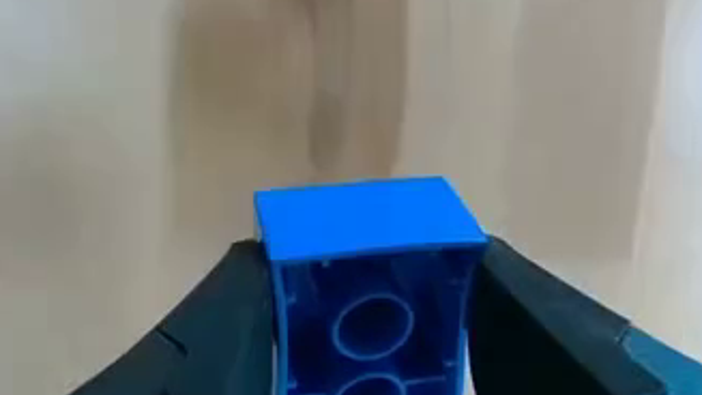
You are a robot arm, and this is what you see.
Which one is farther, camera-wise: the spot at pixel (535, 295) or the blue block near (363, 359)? blue block near (363, 359)
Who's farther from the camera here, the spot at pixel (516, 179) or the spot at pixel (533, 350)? spot at pixel (516, 179)
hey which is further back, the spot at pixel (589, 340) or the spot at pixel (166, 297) spot at pixel (166, 297)
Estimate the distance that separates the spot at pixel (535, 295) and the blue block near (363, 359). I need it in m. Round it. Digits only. 0.03
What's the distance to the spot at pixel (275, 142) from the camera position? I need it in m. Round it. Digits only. 0.18
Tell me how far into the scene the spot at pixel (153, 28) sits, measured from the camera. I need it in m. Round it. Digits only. 0.17
